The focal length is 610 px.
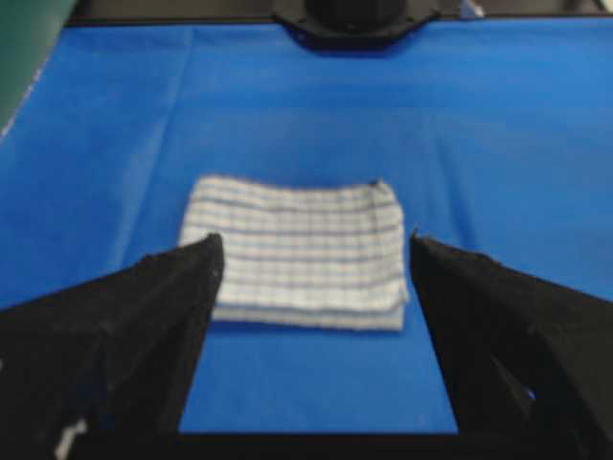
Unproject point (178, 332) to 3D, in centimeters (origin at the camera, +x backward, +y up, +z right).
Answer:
(-13.8, -2.4, -2.7)

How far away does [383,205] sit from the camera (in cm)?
51.1

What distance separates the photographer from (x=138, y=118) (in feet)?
2.09

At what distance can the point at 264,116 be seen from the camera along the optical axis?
631mm

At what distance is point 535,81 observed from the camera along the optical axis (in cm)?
65.6

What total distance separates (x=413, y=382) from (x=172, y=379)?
0.31 metres

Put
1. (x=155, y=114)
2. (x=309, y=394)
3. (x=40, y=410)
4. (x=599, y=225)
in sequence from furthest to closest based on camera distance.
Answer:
1. (x=155, y=114)
2. (x=599, y=225)
3. (x=309, y=394)
4. (x=40, y=410)

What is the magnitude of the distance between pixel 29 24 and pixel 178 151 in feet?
0.91

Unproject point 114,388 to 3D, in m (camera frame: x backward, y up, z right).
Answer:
(-0.093, -0.025, -0.028)

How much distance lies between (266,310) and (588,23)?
1.854 feet

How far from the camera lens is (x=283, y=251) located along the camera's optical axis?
0.49 meters

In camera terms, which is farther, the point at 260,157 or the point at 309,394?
the point at 260,157

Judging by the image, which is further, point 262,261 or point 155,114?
point 155,114

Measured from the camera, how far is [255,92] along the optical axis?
0.66 metres

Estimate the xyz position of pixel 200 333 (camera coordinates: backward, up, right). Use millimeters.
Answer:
(-144, -25, -22)

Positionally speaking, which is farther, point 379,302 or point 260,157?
point 260,157

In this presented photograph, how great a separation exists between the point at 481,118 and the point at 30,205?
1.450ft

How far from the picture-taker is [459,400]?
129 millimetres

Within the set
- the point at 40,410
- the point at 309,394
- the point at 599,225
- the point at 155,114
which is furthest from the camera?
the point at 155,114

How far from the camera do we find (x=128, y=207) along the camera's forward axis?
1.787 ft

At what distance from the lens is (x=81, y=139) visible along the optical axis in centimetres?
61.6

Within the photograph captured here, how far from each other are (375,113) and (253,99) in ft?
0.43

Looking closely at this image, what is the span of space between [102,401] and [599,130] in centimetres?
61.2
